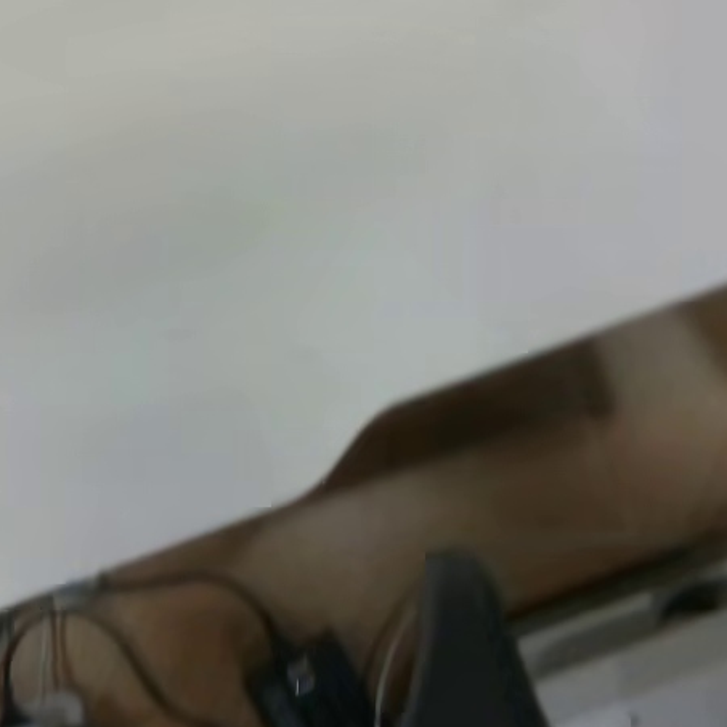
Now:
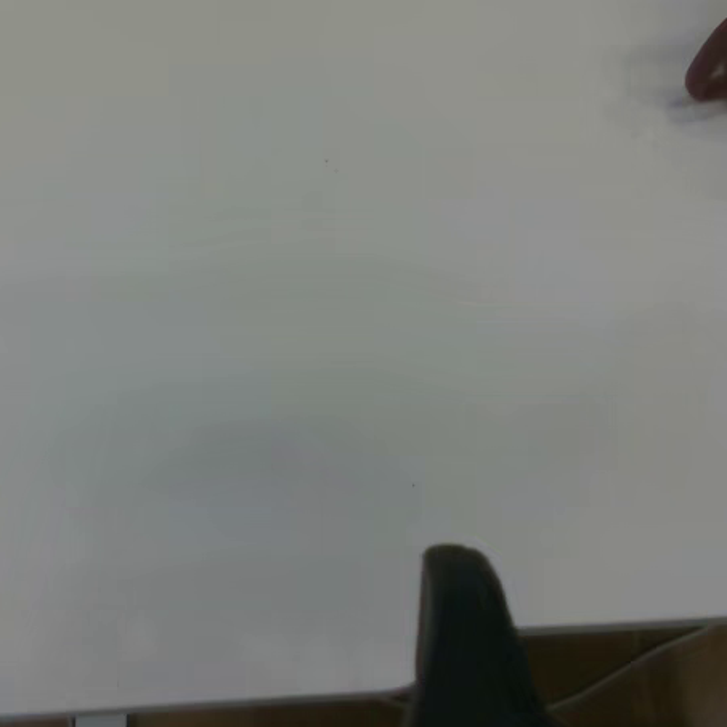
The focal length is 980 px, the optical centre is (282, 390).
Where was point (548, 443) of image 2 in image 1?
[392, 193]
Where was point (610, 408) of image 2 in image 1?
[451, 132]
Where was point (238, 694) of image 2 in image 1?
[134, 552]
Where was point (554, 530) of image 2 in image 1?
[417, 289]
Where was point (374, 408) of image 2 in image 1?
[195, 204]
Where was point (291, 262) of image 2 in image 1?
[50, 46]
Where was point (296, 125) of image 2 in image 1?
out of view
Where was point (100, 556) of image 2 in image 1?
out of view
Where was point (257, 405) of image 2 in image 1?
[63, 236]
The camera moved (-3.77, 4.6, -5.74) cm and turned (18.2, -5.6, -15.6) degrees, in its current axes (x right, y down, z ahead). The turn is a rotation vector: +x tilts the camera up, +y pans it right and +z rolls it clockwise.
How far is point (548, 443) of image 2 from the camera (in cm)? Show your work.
Same point in image 1: (392, 193)
Lens distortion: small
Without the rotation = (392, 193) rotated by (-18.2, 5.6, 15.6) degrees = (496, 554)
Disparity in y = 554 − 443 = 111 px
Pixels from centre = 554 − 390 = 164 px
Depth = (focal length × move down − pixels from centre × move ahead) / disparity = (980 × 4.6 − 164 × (-5.74)) / 111 = (4508 − (-941.36)) / 111 = 5449.36 / 111 = 49.1 cm
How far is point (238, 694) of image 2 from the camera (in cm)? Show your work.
Same point in image 1: (134, 552)
Lens distortion: small
Without the rotation = (134, 552) rotated by (-18.2, 5.6, 15.6) degrees = (134, 854)
Disparity in y = 854 − 694 = 160 px
Pixels from centre = 854 − 390 = 464 px
Depth = (focal length × move down − pixels from centre × move ahead) / disparity = (980 × 4.6 − 464 × (-5.74)) / 160 = (4508 − (-2663.36)) / 160 = 7171.36 / 160 = 44.8 cm
